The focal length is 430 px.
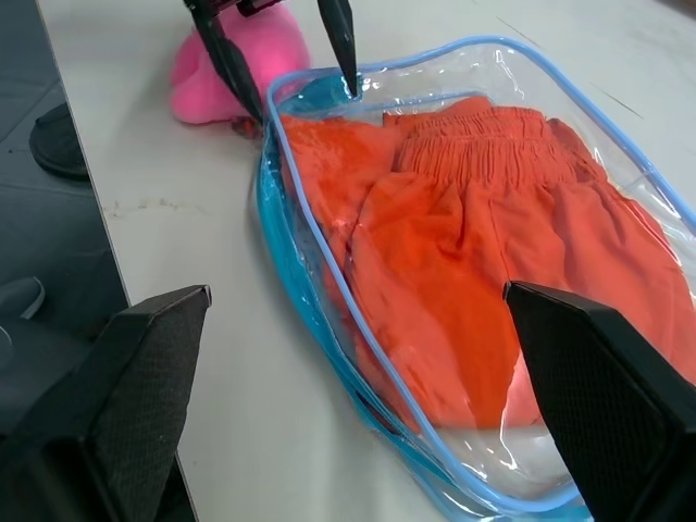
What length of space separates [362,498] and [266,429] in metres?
0.048

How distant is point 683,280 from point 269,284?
0.208m

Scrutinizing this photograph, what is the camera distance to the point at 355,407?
18.3cm

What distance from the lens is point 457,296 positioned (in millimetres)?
191

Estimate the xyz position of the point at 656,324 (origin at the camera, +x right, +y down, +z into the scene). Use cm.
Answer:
(14.7, 3.0, 19.7)

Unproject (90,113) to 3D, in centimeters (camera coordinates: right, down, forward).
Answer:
(-16.0, -9.4, 27.1)

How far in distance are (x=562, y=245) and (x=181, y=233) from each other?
7.88 inches

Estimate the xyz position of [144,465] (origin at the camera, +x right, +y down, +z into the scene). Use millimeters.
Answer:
(-31, 33, 67)

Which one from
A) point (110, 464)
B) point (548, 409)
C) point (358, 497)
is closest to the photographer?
point (110, 464)

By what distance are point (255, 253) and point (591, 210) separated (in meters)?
0.179

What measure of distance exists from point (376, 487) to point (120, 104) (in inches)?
10.84

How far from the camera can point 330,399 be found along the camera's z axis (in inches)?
7.49

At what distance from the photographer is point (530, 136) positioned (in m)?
0.253

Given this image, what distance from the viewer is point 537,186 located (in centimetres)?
22.9

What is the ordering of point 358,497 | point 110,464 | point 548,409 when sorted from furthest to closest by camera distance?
point 358,497, point 548,409, point 110,464

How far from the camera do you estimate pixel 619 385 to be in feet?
0.209

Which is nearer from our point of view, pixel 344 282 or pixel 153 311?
pixel 153 311

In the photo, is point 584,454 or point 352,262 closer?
point 584,454

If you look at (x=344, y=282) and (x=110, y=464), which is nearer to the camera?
(x=110, y=464)

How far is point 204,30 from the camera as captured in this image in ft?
0.726

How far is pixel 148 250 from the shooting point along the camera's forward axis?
226 millimetres

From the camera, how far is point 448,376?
0.173m

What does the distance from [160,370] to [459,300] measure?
0.143 meters
